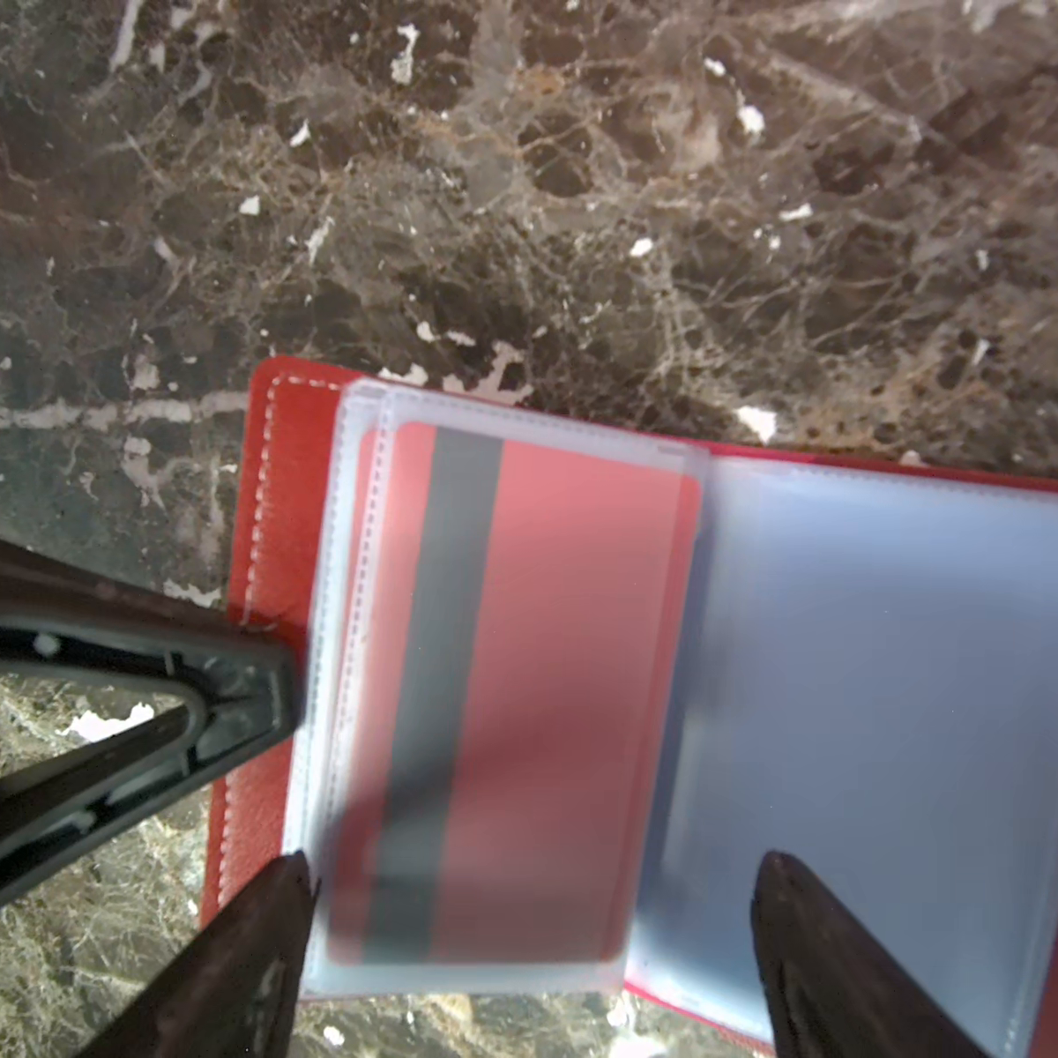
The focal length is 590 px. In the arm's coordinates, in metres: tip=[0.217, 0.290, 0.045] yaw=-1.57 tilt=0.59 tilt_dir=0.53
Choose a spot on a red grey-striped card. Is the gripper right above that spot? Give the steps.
Red grey-striped card: at (567, 697)
Where the gripper would land: (535, 866)
Error right in the picture ≈ 0.006 m
Error up in the picture ≈ 0.027 m
Picture right, in the arm's axes = (cos(yaw), sin(yaw)) = (cos(-1.57), sin(-1.57)) = (0.001, -1.000)
Picture up, in the arm's axes = (-sin(yaw), cos(yaw)) = (1.000, 0.001)
Move = error right × picture right + error up × picture up = 0.006 × (0.001, -1.000) + 0.027 × (1.000, 0.001) = (0.027, -0.006) m
Target = tip + move = (0.217, 0.290) + (0.027, -0.006) = (0.244, 0.284) m
Length of the move = √(0.027² + (-0.006)²) = 0.028 m
Lined up (within 0.02 m)? 0.028 ≥ 0.02, so no
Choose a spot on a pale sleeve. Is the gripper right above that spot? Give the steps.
Pale sleeve: at (896, 697)
Where the gripper would land: (535, 866)
Error right in the picture ≈ 0.059 m
Error up in the picture ≈ 0.027 m
Picture right, in the arm's axes = (cos(yaw), sin(yaw)) = (cos(-1.57), sin(-1.57)) = (0.001, -1.000)
Picture up, in the arm's axes = (-sin(yaw), cos(yaw)) = (1.000, 0.001)
Move = error right × picture right + error up × picture up = 0.059 × (0.001, -1.000) + 0.027 × (1.000, 0.001) = (0.027, -0.059) m
Target = tip + move = (0.217, 0.290) + (0.027, -0.059) = (0.244, 0.231) m
Length of the move = √(0.027² + (-0.059)²) = 0.065 m
Lined up (within 0.02 m)? 0.065 ≥ 0.02, so no
